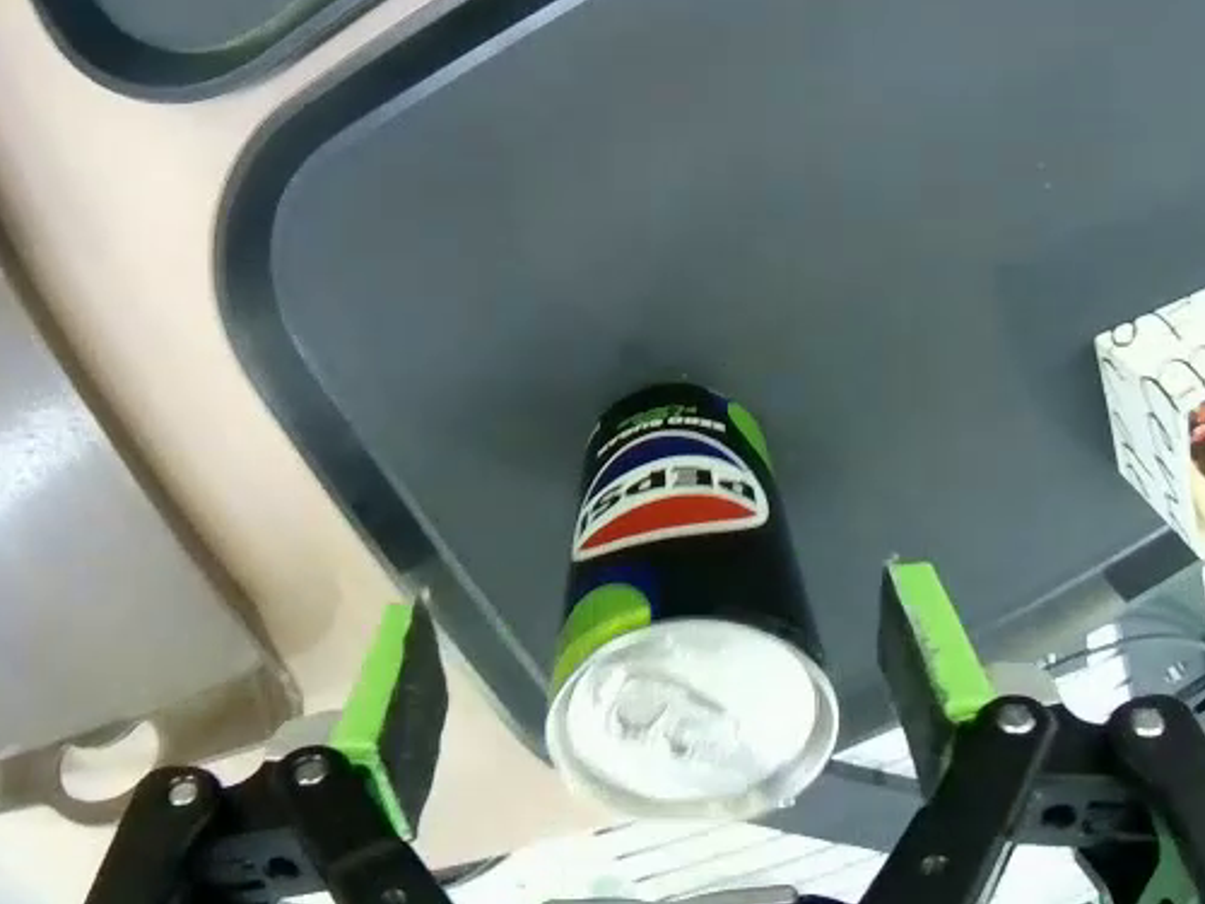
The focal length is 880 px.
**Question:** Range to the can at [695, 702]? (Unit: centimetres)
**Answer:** 14.2 cm.

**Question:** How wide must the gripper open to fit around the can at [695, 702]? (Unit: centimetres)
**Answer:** 4.5 cm.

